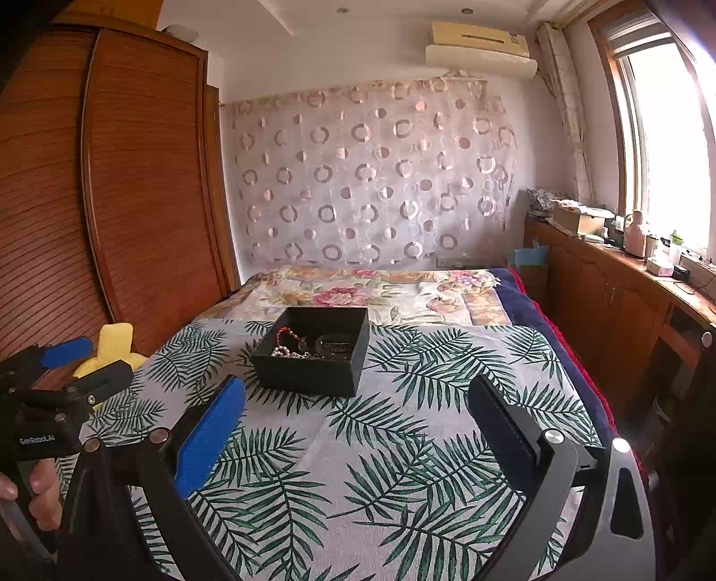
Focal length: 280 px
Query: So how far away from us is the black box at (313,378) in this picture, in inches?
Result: That's 12.1in.
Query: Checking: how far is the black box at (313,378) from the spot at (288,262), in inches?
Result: Close to 83.8in.
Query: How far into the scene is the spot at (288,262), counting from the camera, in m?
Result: It's 2.319m away.
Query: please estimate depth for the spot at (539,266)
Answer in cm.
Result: About 154.1cm from the camera.
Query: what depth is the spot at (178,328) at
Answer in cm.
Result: It's 104.2cm away.
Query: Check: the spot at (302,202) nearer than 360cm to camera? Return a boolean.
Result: true
